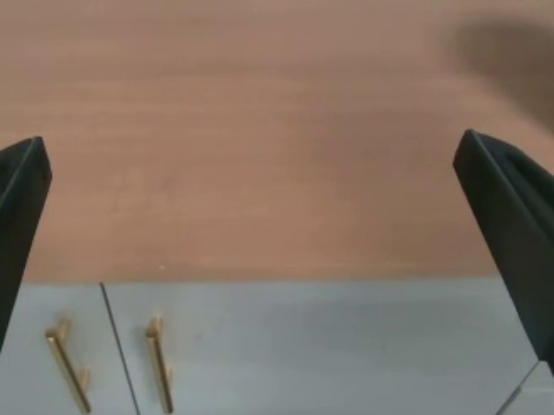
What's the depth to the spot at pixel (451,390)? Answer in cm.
About 61.1 centimeters
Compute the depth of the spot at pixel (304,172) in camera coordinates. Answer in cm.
About 45.3 centimeters
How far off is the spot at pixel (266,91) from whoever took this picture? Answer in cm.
About 53.0 centimeters
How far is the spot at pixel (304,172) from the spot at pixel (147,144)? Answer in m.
About 0.137 meters
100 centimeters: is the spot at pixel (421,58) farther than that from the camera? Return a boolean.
False
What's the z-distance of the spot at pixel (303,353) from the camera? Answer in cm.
About 50.4 centimeters
